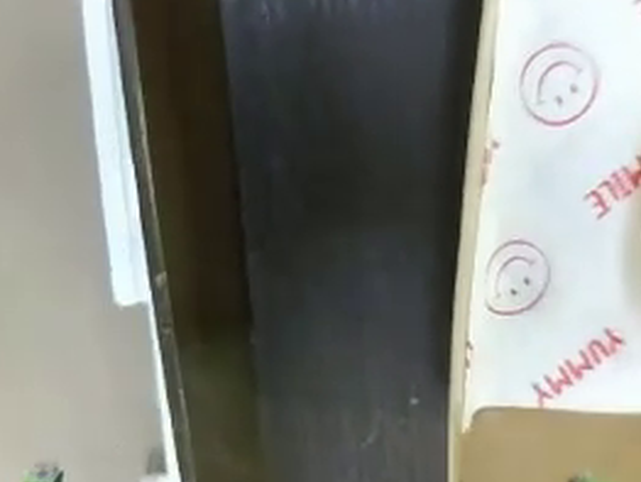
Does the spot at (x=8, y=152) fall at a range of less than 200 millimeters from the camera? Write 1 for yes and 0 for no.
0

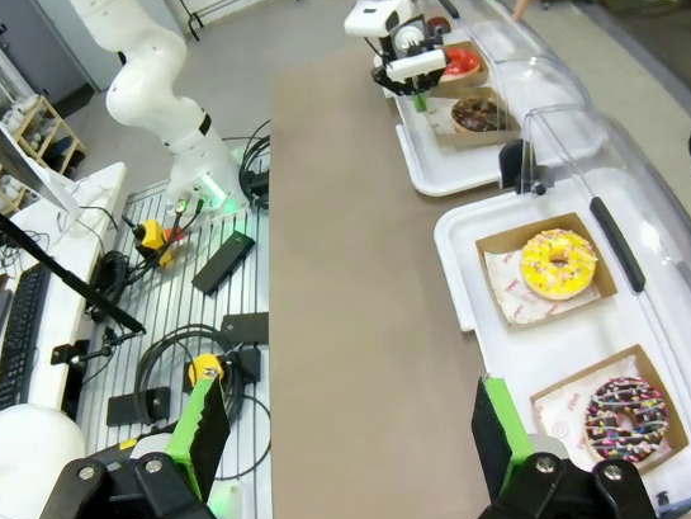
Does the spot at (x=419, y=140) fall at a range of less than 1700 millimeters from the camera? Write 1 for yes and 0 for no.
1

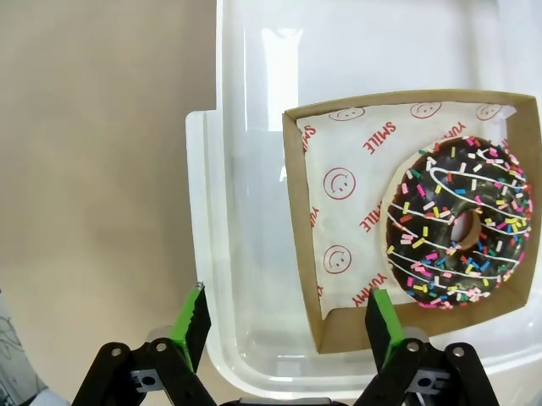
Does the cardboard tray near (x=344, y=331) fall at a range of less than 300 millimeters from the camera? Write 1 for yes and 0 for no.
1

